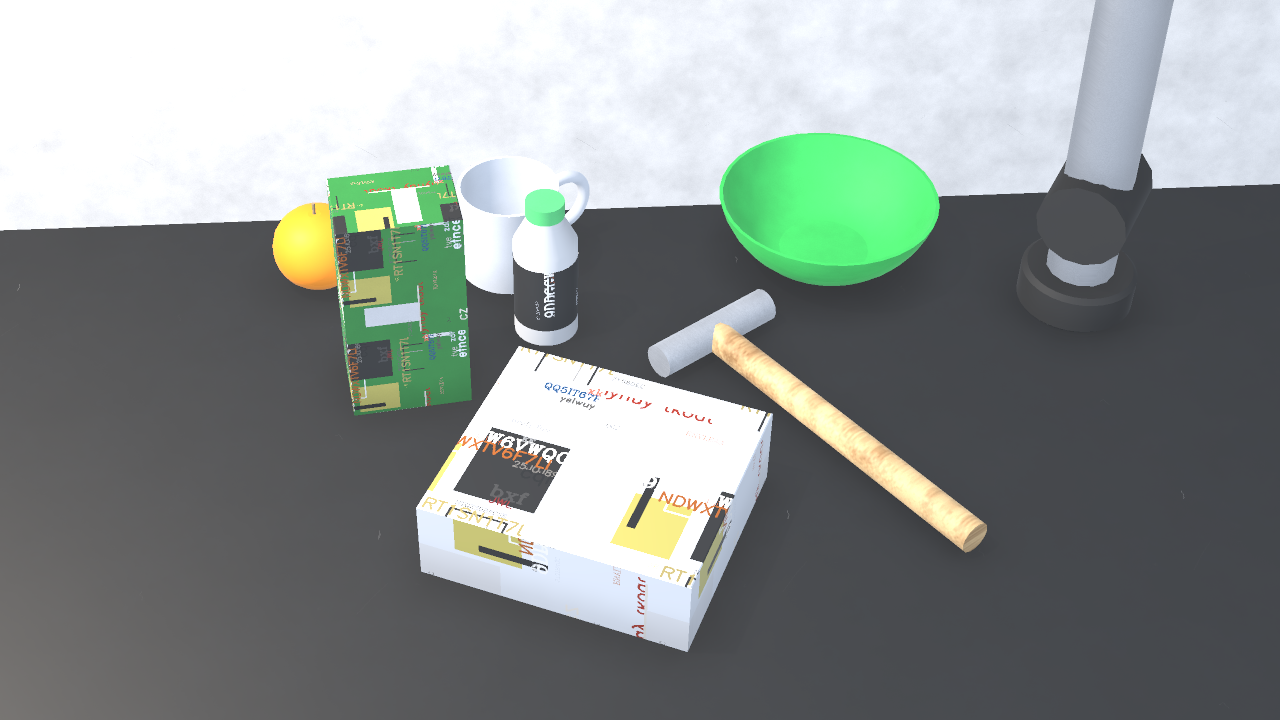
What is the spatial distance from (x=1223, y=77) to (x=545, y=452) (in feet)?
3.421

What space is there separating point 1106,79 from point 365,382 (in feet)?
1.925

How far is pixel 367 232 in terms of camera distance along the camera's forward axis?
132.3cm

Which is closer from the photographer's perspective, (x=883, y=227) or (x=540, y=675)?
(x=540, y=675)

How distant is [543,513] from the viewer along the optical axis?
1.275 meters

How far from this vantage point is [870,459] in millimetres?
1383

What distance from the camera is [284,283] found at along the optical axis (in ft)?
5.079

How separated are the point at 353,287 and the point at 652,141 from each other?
2.338 ft

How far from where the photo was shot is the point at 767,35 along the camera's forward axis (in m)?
1.933

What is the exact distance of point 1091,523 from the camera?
1.370m

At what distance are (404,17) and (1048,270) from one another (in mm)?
712

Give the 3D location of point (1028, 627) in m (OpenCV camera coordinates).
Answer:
(0.264, 0.181, 1.296)

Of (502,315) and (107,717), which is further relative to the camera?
(502,315)

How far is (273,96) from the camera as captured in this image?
192.9 cm

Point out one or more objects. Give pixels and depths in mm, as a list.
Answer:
- hammer [812, 411]: 1417 mm
- bottle [545, 271]: 1449 mm

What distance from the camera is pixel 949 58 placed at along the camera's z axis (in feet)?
6.468

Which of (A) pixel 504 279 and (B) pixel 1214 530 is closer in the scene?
(B) pixel 1214 530

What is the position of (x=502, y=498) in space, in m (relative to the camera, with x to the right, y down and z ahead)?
(-0.092, 0.093, 1.285)
